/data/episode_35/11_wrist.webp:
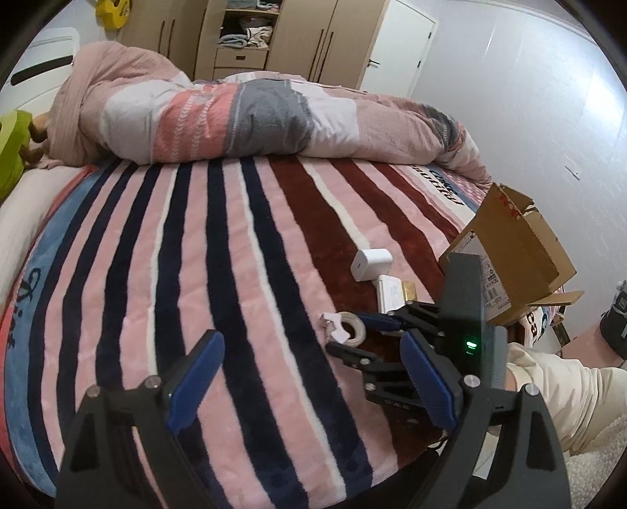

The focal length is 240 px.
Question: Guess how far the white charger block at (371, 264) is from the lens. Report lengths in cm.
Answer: Roughly 29.5 centimeters

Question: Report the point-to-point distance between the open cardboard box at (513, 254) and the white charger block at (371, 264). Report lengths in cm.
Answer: Roughly 19.4 centimeters

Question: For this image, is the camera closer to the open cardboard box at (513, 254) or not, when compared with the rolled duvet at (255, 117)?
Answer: Yes

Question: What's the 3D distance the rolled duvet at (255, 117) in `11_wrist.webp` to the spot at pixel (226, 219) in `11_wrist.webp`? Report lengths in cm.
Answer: Roughly 25.6 centimeters

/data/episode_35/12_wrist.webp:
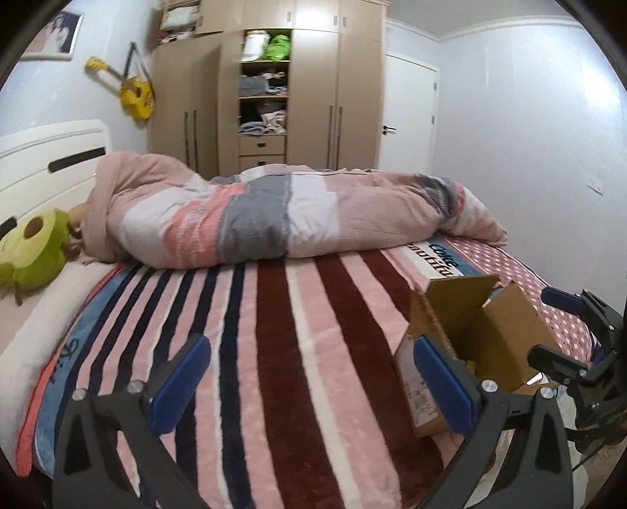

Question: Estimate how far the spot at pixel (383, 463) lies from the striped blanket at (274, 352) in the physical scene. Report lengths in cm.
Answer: Roughly 25.0 centimeters

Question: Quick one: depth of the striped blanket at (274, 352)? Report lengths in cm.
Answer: Roughly 38.4 centimeters

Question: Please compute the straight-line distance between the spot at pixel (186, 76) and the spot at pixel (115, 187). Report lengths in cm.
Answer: Roughly 162.7 centimeters

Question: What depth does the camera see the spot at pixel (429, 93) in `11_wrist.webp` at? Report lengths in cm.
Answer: Roughly 207.3 centimeters

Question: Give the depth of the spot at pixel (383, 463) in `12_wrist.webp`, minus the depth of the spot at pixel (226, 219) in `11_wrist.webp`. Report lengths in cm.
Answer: -11.7 centimeters

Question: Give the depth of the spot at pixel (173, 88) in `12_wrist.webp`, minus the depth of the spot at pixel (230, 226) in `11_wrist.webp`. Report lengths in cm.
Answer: 105.9 centimeters

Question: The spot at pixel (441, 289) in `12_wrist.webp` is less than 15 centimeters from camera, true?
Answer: No

